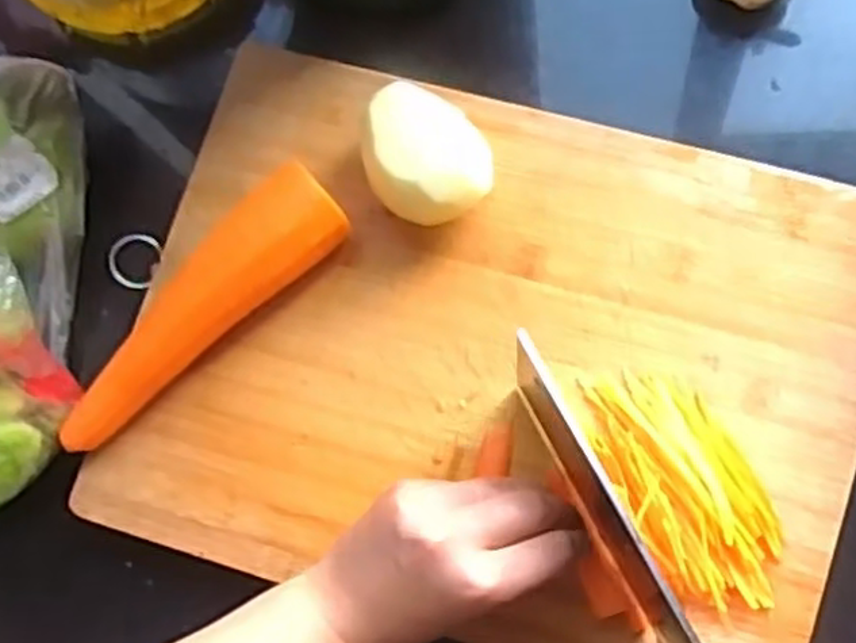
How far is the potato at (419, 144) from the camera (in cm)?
46.4
